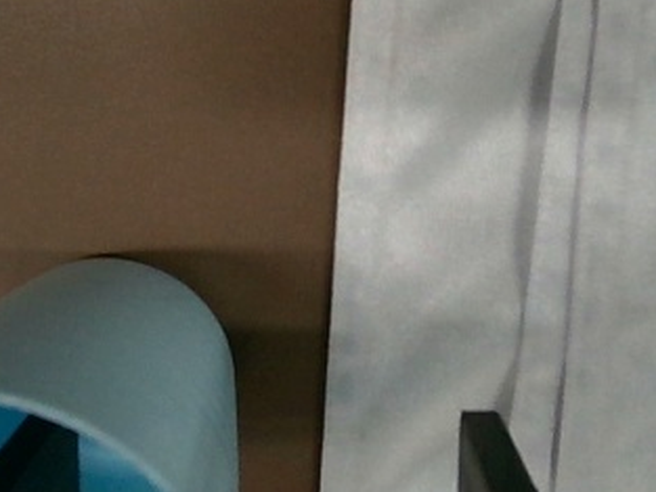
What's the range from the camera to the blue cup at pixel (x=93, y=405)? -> Approximately 11.6 centimeters.
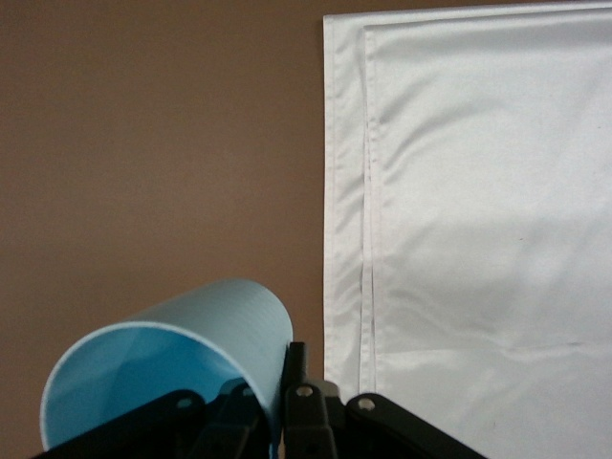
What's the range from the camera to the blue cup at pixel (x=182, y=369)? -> Approximately 17.8 centimeters.
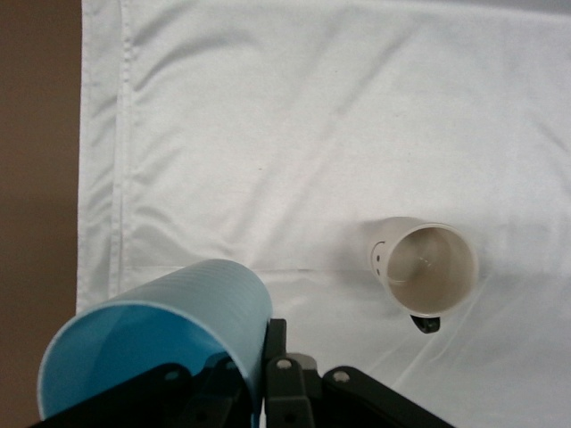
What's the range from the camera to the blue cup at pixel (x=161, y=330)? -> Approximately 17.6 centimeters.
